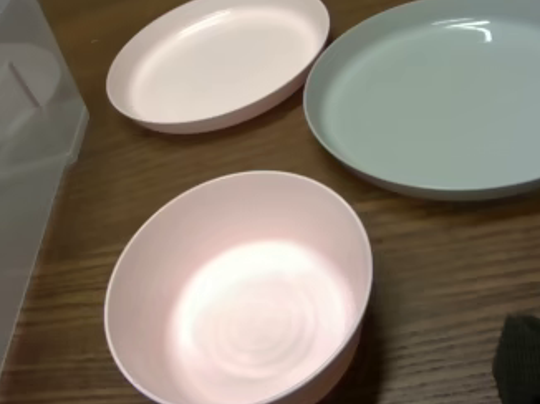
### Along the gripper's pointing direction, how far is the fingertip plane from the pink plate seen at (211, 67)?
Around 36.8 cm

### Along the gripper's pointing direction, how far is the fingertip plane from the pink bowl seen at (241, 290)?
Around 15.3 cm

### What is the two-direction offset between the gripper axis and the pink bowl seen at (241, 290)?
Right by 0.3 cm and down by 11.2 cm

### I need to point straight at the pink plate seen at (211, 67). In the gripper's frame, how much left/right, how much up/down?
Left by 2.2 cm and down by 5.3 cm

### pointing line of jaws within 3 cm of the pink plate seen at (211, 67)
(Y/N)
N

